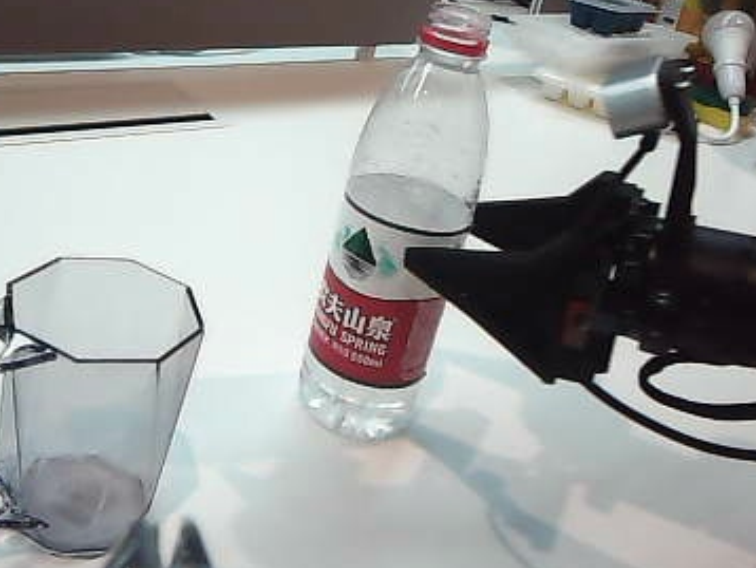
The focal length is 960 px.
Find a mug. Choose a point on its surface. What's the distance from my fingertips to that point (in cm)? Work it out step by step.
Where the fingertips would meet: pixel (164, 562), depth ≈ 9.5 cm
Mug: pixel (98, 338), depth ≈ 41.6 cm
Ahead = object depth - fingertip depth = 41.6 - 9.5 = 32.1 cm
Right of the fingertips ≈ -6.0 cm
Down from the fingertips ≈ 3.2 cm
Straight-line distance = sqrt(ahead^2 + right^2 + down^2) = sqrt(32.1^2 + (-6.0)^2 + 3.2^2) = 32.8 cm
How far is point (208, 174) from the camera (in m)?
0.785
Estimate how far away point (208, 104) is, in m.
0.936
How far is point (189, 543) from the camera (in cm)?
42.0
